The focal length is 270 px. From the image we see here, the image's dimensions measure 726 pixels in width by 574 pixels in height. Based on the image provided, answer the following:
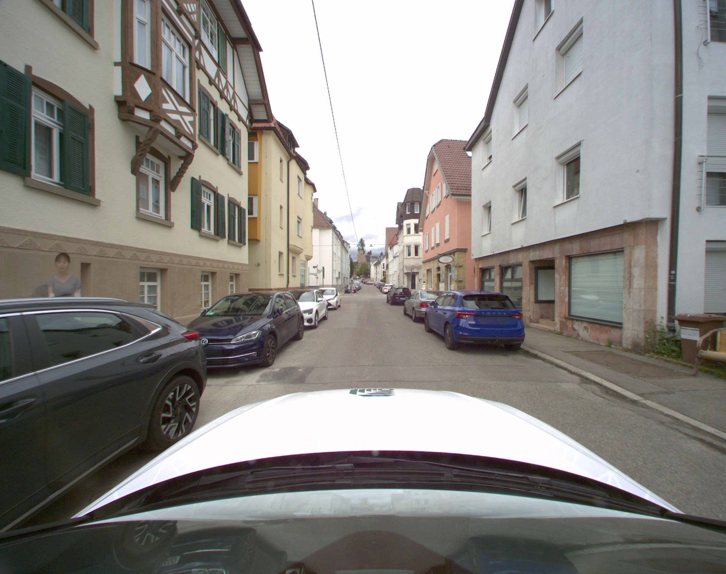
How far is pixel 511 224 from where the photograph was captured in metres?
10.6

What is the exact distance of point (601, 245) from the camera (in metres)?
6.67

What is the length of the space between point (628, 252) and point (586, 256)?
1.36 m

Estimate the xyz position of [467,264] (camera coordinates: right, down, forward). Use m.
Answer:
(6.45, -1.35, 17.56)

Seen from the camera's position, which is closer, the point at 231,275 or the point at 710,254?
the point at 710,254

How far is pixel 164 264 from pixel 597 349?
11.1m

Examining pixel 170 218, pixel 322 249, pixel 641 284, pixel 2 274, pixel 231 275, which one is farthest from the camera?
pixel 322 249

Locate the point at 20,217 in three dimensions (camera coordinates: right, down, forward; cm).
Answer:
(-569, -109, 445)

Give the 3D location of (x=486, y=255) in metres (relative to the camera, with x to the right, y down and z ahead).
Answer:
(5.60, -1.40, 12.82)

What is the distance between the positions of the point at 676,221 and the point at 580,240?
6.21 feet

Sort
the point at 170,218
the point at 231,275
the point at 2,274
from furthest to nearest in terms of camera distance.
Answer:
1. the point at 231,275
2. the point at 170,218
3. the point at 2,274

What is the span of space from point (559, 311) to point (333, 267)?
121ft

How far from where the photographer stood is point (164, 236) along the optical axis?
24.8ft

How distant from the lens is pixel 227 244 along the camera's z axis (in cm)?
1097

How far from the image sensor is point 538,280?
9688 millimetres

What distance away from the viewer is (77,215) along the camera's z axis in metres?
5.30

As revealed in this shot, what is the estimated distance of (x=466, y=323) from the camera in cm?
617

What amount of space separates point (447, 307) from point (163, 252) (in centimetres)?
789

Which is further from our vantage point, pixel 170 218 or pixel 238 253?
pixel 238 253

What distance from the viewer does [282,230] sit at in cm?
1776

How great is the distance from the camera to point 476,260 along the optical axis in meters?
14.3

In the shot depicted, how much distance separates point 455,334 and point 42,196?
827 cm
